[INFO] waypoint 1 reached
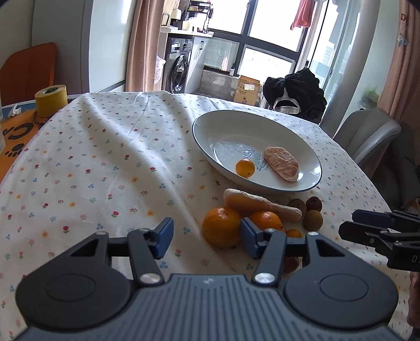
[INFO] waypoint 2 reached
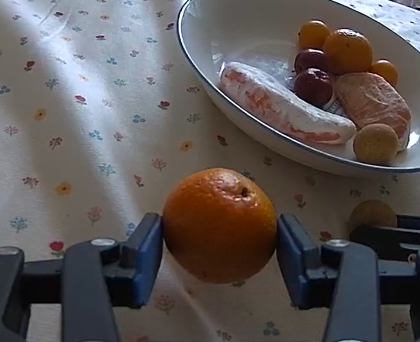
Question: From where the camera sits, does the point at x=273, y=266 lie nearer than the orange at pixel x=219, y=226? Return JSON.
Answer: {"estimate": false}

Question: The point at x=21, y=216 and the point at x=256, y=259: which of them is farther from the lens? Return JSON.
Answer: {"estimate": "point at x=21, y=216"}

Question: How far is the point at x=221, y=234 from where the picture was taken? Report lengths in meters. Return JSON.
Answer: {"estimate_m": 0.136}

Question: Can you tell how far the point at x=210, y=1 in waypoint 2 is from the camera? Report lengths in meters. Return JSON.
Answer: {"estimate_m": 0.303}

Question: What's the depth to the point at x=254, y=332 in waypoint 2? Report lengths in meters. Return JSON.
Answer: {"estimate_m": 0.178}

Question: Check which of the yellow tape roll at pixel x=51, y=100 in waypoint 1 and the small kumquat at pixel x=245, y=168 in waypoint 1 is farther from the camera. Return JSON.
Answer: {"estimate": "yellow tape roll"}

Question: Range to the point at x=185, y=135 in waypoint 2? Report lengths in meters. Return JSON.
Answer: {"estimate_m": 0.251}

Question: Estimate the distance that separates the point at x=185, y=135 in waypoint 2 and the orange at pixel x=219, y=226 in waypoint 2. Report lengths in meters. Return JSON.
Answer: {"estimate_m": 0.121}

